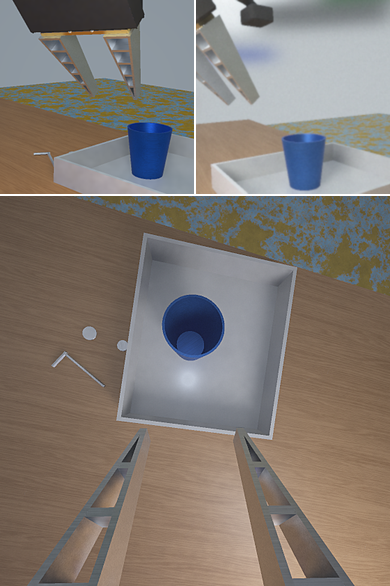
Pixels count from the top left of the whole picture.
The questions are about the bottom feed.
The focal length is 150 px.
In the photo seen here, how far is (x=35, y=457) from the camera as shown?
0.255m

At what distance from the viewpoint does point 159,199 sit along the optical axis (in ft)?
2.832

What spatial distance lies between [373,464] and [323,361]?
233 millimetres

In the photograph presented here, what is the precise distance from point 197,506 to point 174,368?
0.832ft

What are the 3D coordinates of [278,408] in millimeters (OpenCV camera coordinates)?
(158, 34, 289)

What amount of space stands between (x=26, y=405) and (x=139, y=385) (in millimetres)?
187

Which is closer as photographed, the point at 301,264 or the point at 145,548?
the point at 145,548

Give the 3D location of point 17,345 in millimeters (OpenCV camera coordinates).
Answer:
(-292, -74, 251)

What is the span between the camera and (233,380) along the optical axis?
0.914 ft

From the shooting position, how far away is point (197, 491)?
10.97 inches

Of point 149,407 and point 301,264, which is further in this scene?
point 301,264

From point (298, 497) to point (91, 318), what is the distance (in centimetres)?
50.3

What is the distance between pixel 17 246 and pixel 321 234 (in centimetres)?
147.7

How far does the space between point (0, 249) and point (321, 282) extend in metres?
0.561

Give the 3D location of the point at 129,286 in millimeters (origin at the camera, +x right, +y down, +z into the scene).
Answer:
(-114, -181, 264)

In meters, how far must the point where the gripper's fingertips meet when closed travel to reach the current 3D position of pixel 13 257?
0.410

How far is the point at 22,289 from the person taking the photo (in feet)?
0.822

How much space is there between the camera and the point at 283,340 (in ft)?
0.801

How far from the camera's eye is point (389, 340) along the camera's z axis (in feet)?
1.006

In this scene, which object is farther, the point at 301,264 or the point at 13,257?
the point at 301,264

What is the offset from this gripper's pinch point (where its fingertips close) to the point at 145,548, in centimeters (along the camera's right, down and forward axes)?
(-8.6, 24.8, 15.5)

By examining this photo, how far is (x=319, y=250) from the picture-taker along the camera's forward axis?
0.946 meters

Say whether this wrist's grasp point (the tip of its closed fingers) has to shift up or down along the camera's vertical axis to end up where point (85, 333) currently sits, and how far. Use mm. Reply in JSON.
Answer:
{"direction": "up", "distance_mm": 131}

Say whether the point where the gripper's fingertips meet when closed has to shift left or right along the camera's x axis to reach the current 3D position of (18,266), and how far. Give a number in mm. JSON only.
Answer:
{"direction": "left", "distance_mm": 287}

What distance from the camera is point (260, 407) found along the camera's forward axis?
0.283m
